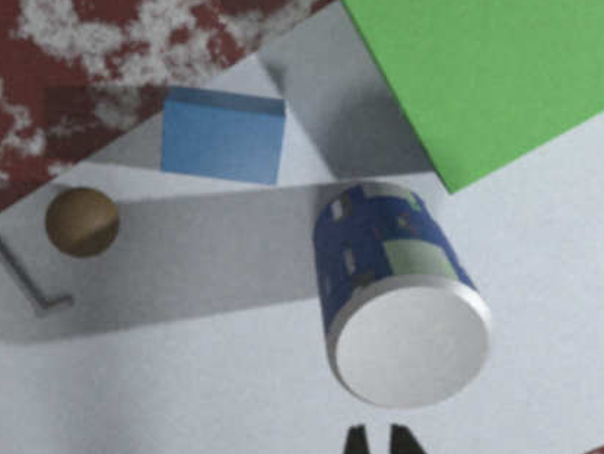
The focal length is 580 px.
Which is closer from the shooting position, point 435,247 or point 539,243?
point 435,247

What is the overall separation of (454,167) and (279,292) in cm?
13.6

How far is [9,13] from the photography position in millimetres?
289

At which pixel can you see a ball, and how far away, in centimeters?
(82, 222), 30.1 centimeters

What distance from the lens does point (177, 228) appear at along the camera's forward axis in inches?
13.62

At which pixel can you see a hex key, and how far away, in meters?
(26, 283), 0.351 meters

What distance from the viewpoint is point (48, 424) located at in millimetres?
409

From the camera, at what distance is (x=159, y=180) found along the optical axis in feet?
1.089

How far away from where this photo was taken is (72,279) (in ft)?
1.175

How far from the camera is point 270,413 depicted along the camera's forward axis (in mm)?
414

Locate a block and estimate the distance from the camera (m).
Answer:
(222, 135), 0.286 m

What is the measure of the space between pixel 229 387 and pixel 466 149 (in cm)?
22.6

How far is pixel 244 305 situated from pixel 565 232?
20.2 cm

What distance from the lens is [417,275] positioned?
24.3 centimetres

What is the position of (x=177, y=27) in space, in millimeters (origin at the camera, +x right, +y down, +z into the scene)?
(-64, -102, 296)

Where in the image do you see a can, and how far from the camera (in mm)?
(396, 299), 244 mm

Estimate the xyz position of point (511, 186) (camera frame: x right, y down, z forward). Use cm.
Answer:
(12.2, -2.4, 34.4)

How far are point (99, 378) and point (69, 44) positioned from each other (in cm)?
22.0

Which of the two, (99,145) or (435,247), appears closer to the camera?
(435,247)

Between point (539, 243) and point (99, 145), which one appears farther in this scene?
point (539, 243)

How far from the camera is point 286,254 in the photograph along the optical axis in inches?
14.07
